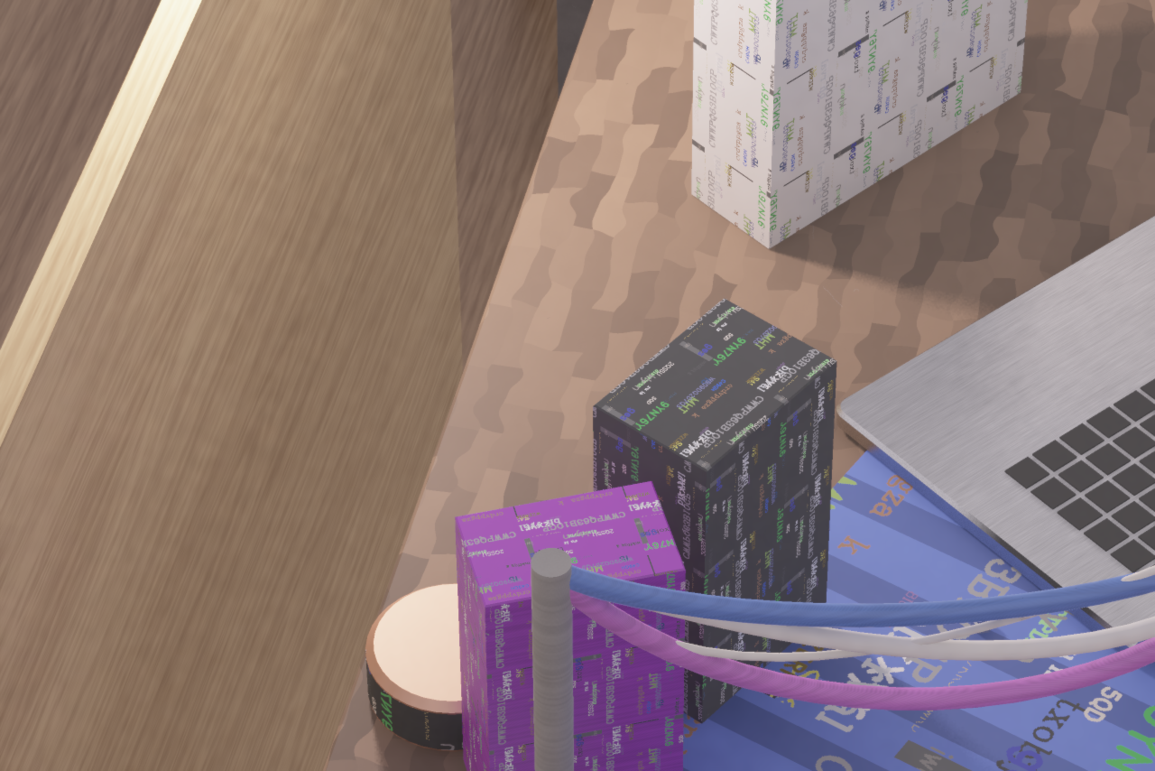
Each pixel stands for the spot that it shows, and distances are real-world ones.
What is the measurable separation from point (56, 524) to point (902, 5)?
21.18 inches

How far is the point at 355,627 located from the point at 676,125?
55.7cm

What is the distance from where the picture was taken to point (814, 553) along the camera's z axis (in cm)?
219.7

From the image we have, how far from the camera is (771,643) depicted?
2205mm

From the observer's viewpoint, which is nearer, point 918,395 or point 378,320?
point 918,395

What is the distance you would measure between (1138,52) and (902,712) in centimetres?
52.5

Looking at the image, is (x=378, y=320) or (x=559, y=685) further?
(x=378, y=320)

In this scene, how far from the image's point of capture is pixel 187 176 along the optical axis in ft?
7.722

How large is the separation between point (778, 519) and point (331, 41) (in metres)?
0.596

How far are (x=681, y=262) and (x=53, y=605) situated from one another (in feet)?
1.351

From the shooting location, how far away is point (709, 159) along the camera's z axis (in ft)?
8.001

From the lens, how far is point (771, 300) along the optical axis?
2.408 m

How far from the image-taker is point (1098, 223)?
245.1cm

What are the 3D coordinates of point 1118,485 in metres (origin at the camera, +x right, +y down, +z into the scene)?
(0.271, 0.050, 2.285)

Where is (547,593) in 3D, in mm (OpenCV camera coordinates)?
(-13, 87, 1915)

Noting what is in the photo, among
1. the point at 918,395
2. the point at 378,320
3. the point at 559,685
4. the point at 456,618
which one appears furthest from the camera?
the point at 378,320

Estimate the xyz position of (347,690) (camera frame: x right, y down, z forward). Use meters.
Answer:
(-0.148, 0.196, 2.943)

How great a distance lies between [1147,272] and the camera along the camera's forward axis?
7.876 feet

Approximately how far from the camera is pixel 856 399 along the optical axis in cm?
233.2

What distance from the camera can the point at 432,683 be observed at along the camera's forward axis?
85.11 inches

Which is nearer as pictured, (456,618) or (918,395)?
(456,618)

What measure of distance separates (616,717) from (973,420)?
1.069ft

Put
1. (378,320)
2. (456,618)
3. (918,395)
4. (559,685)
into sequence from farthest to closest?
(378,320) → (918,395) → (456,618) → (559,685)
